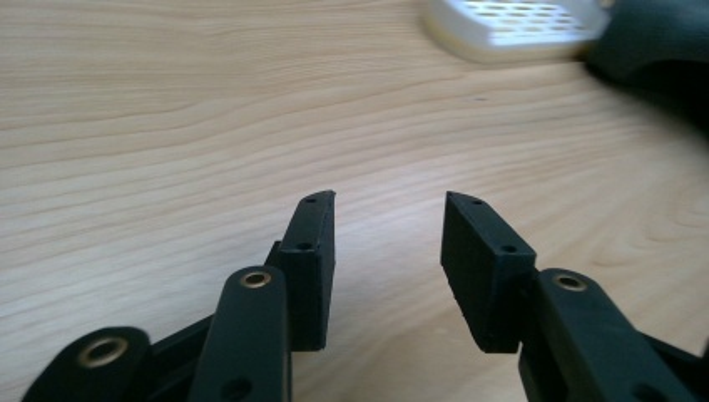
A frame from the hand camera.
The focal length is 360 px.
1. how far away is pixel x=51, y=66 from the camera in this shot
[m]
0.146
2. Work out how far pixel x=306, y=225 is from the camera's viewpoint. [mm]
82
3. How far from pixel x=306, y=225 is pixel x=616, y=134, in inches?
9.6
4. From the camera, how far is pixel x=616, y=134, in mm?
236
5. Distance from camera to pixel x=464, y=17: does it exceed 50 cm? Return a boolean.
False
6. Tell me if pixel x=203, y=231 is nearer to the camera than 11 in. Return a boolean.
True
